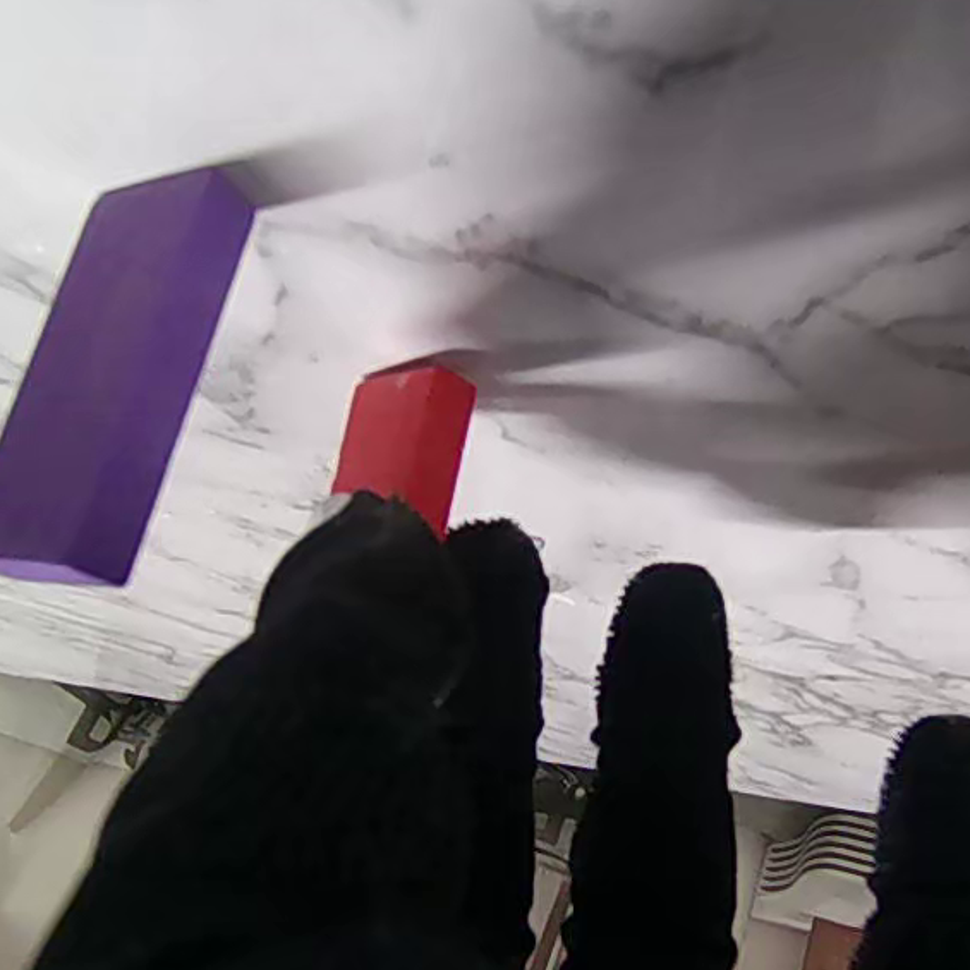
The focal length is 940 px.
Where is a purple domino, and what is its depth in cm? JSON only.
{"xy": [119, 356], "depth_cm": 9.0}
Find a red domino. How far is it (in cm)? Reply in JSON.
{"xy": [409, 416], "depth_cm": 11.9}
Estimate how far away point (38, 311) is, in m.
0.133
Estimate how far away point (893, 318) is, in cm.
9.4
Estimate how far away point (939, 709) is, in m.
0.251
